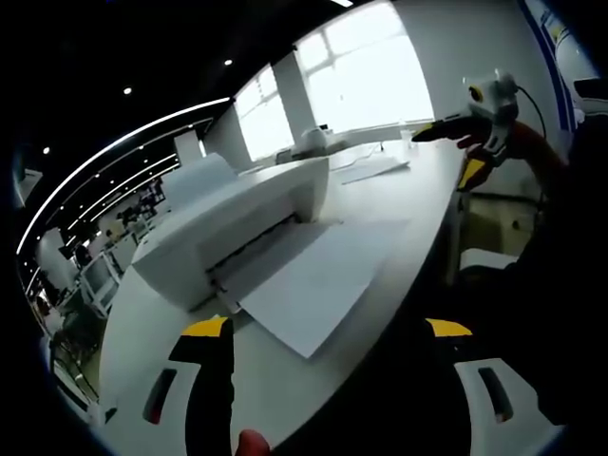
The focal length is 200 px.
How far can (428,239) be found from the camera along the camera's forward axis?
0.296 m

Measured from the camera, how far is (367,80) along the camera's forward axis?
1.941 metres

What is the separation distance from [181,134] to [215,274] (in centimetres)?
585.8

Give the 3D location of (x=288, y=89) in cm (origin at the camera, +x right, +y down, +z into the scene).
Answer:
(-56.3, -231.8, 271.2)

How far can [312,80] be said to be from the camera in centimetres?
238.5

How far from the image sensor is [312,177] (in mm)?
382

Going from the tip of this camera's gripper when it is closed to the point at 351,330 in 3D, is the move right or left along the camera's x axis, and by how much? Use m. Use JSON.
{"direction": "right", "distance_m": 0.035}

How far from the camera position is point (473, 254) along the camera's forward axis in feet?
1.063

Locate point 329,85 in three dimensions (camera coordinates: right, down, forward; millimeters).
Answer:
(99, -2011, 2292)

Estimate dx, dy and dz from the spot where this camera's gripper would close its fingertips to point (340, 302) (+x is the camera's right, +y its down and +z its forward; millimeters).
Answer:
(20, 21, 61)

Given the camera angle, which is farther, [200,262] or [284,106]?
[284,106]

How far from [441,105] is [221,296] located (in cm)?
238.6

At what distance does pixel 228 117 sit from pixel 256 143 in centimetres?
133.2

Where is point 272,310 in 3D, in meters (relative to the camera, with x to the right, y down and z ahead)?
(-0.056, 0.091, 0.208)

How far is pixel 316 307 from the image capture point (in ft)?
0.627

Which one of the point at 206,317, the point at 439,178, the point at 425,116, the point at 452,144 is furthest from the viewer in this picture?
the point at 425,116

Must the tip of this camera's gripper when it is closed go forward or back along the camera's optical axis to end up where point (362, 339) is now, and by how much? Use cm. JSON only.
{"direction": "forward", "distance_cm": 6.0}

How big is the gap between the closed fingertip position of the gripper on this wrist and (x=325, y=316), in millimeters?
59

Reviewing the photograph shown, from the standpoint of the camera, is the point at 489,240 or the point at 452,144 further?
the point at 489,240

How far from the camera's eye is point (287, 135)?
335.5cm

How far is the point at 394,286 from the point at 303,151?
253.7 cm

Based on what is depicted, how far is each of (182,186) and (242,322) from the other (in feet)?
1.436

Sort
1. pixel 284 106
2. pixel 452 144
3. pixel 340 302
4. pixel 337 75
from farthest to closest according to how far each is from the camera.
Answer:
1. pixel 284 106
2. pixel 337 75
3. pixel 452 144
4. pixel 340 302

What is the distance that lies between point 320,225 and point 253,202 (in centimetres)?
16.4

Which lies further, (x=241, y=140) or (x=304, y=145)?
(x=241, y=140)

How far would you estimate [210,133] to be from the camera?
16.867 feet

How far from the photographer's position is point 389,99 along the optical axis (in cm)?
192.8
